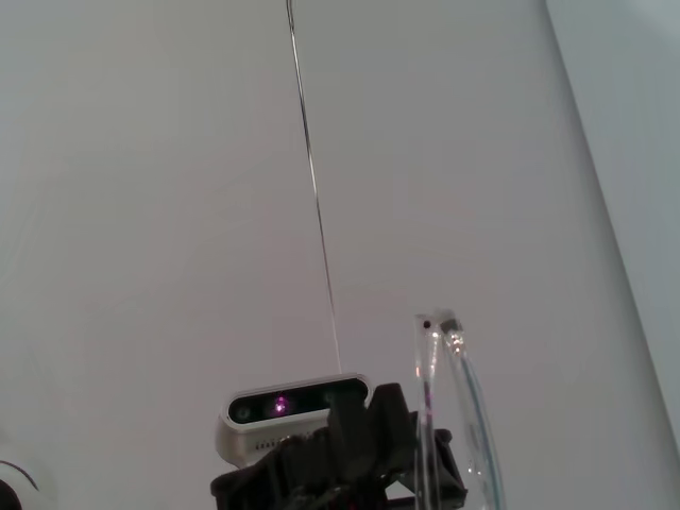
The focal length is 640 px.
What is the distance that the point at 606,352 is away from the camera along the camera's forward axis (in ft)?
2.49

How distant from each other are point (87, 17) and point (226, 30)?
172 millimetres

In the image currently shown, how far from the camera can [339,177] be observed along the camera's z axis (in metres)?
0.78

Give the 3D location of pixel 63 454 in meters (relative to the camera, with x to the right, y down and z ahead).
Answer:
(-0.297, 0.207, 0.680)

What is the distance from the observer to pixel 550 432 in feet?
2.41

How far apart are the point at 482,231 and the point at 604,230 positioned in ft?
0.49

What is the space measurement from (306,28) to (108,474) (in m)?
0.57

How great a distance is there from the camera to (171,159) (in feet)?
2.52

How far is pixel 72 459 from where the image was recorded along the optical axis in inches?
26.76

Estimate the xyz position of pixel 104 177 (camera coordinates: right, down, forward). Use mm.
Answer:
(-283, -92, 758)

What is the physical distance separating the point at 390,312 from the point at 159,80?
0.40 m

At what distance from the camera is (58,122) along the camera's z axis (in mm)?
772

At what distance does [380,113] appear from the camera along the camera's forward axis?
0.80 m

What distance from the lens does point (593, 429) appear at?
0.74 metres
